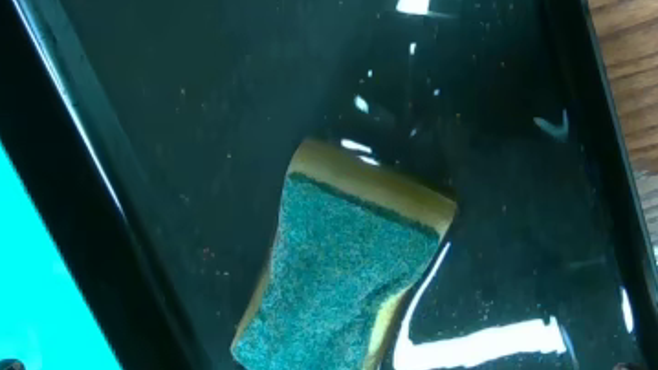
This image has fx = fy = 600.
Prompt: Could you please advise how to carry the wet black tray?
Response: Keep it level, grip firmly.

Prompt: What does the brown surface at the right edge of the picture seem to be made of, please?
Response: Wood, by its grain

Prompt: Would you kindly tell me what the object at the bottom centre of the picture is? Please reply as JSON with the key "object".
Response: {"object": "sponge"}

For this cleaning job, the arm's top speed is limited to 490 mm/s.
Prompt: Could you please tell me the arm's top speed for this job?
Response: The arm's top speed for this job is 490 mm/s.

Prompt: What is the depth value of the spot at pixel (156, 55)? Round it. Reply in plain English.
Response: That's 0.22 metres.

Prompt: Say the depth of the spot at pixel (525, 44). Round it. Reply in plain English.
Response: About 0.19 metres from the camera.

